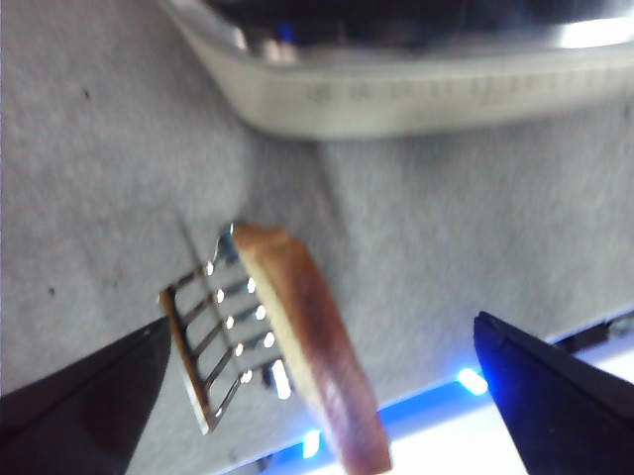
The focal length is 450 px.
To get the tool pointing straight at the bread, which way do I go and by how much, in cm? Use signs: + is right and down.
(+0.2, +2.8)
